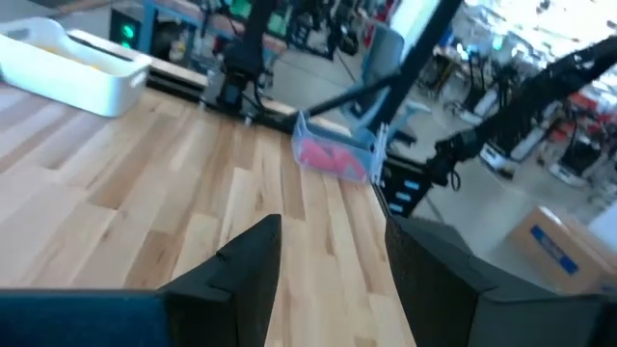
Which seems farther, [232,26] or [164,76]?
[232,26]

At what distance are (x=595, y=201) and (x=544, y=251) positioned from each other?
7.818 feet

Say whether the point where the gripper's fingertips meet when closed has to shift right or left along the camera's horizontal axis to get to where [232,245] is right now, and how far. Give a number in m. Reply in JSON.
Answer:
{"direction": "left", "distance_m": 0.030}

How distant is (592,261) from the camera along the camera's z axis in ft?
7.963

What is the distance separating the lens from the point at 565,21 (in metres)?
3.913

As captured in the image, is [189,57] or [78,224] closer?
[78,224]

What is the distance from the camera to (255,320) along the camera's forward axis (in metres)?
0.071

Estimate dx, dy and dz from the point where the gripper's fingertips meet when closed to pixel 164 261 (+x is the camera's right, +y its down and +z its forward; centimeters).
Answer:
(-18.0, 8.0, 25.1)

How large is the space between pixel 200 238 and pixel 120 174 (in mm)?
154

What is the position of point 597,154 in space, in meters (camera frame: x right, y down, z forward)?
(4.025, -0.306, 4.340)

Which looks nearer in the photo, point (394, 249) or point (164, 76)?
point (394, 249)

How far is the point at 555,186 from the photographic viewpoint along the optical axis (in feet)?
14.727

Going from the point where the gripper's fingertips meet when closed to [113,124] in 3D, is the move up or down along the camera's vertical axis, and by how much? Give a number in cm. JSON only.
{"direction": "up", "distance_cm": 10.6}

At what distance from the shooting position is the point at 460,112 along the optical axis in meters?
4.853

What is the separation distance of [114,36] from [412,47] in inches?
93.29

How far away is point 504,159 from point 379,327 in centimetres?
495.0

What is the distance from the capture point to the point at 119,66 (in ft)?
1.890

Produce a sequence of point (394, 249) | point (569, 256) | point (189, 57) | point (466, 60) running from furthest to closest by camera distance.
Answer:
point (466, 60) > point (569, 256) > point (189, 57) > point (394, 249)

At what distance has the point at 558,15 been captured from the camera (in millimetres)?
3927

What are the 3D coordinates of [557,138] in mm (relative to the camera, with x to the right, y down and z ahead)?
(3591, -555, 4491)

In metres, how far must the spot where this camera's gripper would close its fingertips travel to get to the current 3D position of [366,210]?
0.532

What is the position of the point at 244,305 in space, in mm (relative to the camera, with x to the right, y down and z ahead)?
(-13, 25, 60)

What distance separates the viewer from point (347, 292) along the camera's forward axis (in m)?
0.435

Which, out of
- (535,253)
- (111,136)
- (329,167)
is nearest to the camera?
(111,136)

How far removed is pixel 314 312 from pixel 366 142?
0.482 meters

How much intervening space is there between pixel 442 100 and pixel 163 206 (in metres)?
5.198

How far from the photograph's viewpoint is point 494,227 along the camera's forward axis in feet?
10.110
